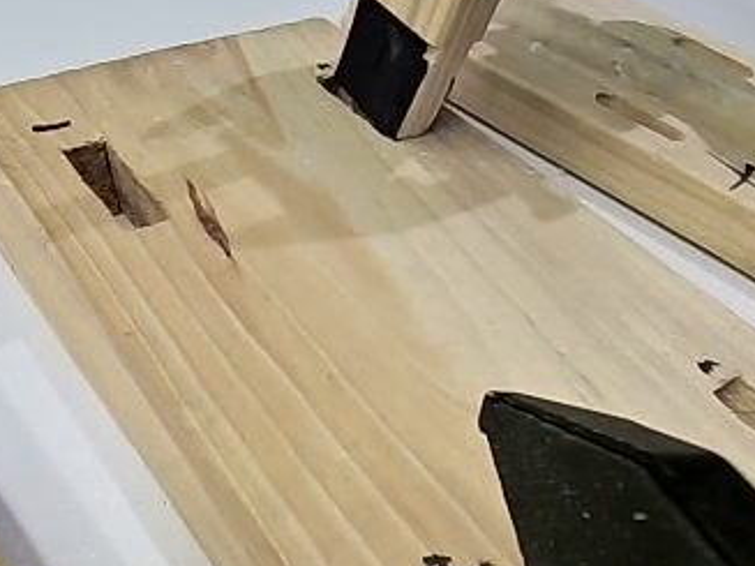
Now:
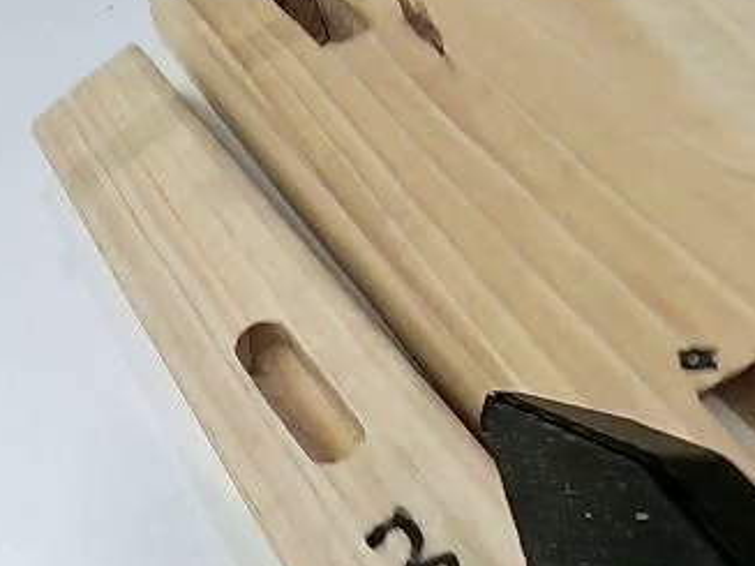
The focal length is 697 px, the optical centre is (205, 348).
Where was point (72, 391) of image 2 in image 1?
out of view
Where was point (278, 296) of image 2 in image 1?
out of view
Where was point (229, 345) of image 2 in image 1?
out of view
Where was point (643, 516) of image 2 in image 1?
on the gripper
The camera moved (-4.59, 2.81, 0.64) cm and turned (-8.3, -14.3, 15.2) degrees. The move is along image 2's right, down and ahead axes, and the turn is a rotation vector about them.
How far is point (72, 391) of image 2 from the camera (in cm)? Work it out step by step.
Match in image 1: out of view, so can't triangulate
Estimated depth ~ 16.1 cm
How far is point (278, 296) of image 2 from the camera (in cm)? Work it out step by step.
Match in image 1: out of view, so can't triangulate
Estimated depth ~ 13.5 cm
